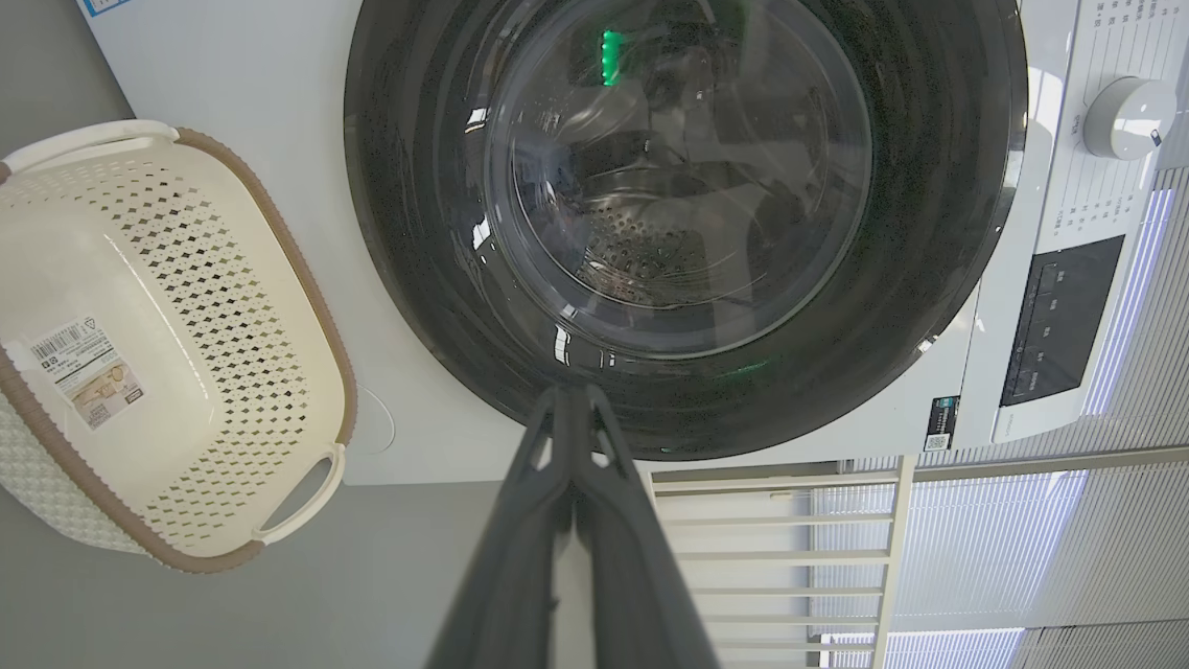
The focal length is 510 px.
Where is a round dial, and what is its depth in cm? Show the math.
Position in the image: (1127, 115)
Edge pixels: (1122, 160), (1135, 76)
Span in the image = √((1135 - 1122)² + (160 - 76)²) = 85 px
Physical span ≈ 5.1 cm
Depth = focal length × physical span / span in the image = 510 × 5.1 / 85 = 30.6 cm
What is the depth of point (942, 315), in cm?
35.4
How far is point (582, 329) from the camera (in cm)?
45.9
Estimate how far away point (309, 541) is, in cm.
57.4
